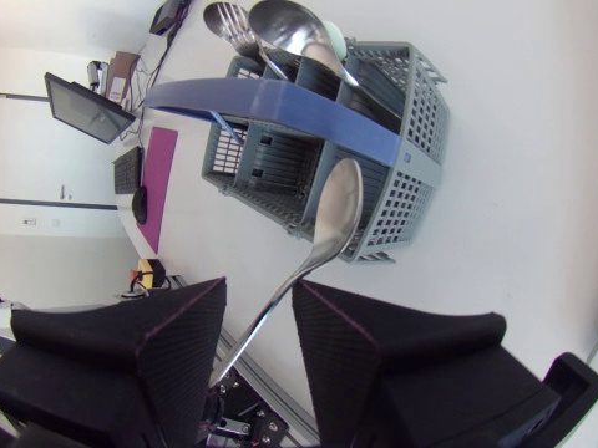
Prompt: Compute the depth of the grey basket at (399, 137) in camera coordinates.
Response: 153 mm

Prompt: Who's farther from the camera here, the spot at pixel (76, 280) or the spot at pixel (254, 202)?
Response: The spot at pixel (76, 280)

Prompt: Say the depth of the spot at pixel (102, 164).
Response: 2217 mm

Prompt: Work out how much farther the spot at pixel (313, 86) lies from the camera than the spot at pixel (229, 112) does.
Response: 126 mm

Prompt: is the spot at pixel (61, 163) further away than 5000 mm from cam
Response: No

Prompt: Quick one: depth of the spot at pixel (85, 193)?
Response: 2175 mm

